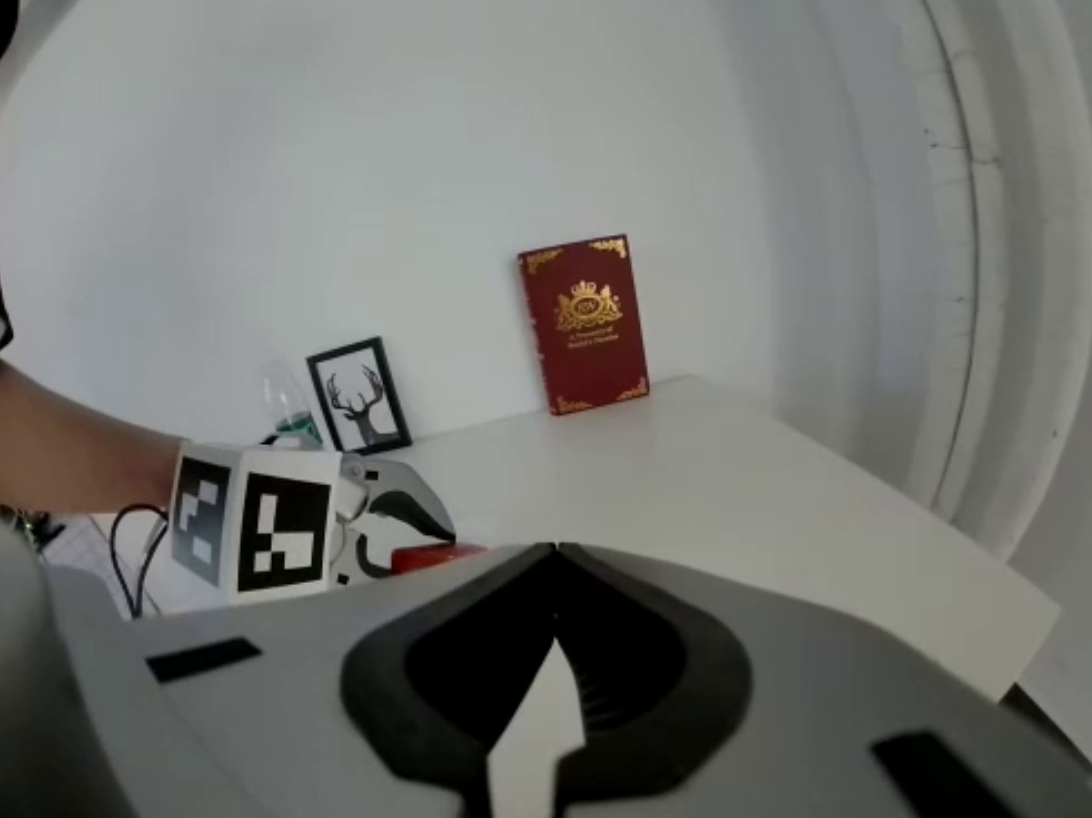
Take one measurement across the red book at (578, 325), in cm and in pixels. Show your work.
Physical span ≈ 17.2 cm
Endpoints: (537, 334), (640, 314)
Span in pixels = √((640 − 537)² + (334 − 314)²) = 105 px
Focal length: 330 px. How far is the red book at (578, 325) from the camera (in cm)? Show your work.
Distance = focal length × physical span ÷ span in pixels = 330 × 17.2 ÷ 105 = 54.1 cm
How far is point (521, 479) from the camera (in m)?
0.409
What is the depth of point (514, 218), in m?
0.523
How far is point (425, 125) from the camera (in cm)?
45.9
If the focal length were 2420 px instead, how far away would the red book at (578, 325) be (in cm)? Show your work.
Distance = focal length × physical span ÷ span in pixels = 2420 × 17.2 ÷ 105 = 396.4 cm
